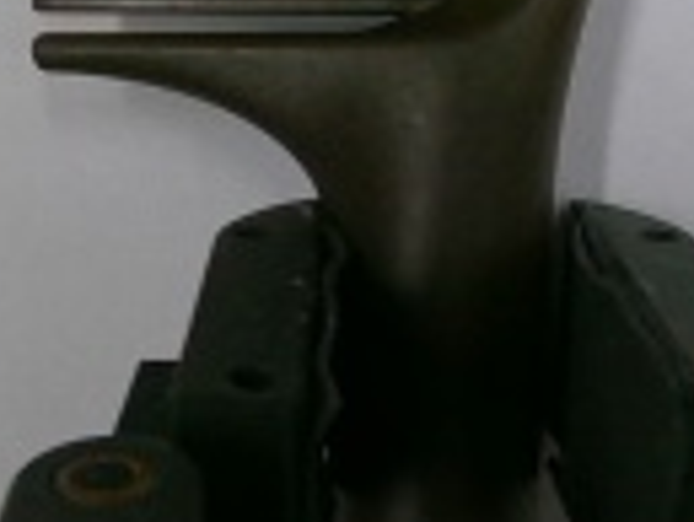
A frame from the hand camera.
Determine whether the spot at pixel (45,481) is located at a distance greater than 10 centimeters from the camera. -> No.
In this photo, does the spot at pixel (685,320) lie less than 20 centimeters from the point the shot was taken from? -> Yes.
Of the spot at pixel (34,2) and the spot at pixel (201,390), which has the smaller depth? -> Looking at the spot at pixel (34,2) and the spot at pixel (201,390), the camera sits closer to the spot at pixel (201,390).
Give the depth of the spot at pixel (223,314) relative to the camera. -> The z-distance from the camera to the spot at pixel (223,314) is 8.2 centimeters.
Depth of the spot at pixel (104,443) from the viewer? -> The camera sees the spot at pixel (104,443) at a depth of 7.3 centimeters.
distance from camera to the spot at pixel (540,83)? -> The camera is separated from the spot at pixel (540,83) by 8.7 centimeters.
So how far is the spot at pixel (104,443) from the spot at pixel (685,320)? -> The straight-line distance between the spot at pixel (104,443) and the spot at pixel (685,320) is 3.9 centimeters.
